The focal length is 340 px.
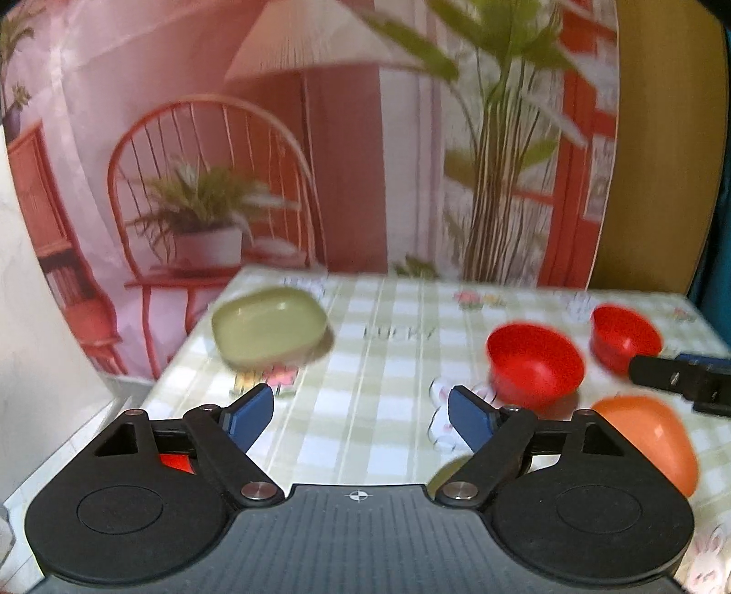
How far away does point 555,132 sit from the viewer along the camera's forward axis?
382 millimetres

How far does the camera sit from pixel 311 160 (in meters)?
0.471

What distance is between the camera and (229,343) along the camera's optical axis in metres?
0.410

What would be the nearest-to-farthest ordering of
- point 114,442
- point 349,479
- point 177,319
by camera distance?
point 114,442 < point 349,479 < point 177,319

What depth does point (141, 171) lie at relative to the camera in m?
0.470

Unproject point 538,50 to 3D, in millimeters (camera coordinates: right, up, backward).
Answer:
(249, 346, -313)

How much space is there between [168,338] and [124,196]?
1.031 feet

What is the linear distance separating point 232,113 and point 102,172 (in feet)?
0.940

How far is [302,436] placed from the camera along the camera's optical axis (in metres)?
0.304

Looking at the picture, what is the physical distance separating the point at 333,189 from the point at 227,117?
0.657 feet

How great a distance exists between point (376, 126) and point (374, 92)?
0.164 feet

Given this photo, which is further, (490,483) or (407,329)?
(407,329)

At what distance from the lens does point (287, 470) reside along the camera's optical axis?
10.70 inches

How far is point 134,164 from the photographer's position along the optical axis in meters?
0.459

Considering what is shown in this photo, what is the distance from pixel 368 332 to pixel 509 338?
174 millimetres

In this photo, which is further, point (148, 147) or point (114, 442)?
point (148, 147)

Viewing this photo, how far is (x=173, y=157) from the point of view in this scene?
1.513 ft

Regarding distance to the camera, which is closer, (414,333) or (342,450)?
(342,450)

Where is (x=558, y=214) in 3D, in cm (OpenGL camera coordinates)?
(32.0, 14.4, -45.7)

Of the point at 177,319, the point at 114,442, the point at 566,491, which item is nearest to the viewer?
the point at 566,491

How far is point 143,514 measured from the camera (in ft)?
0.146

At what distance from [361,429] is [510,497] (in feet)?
0.885

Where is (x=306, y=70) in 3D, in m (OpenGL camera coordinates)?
(-0.066, 0.317, -0.378)
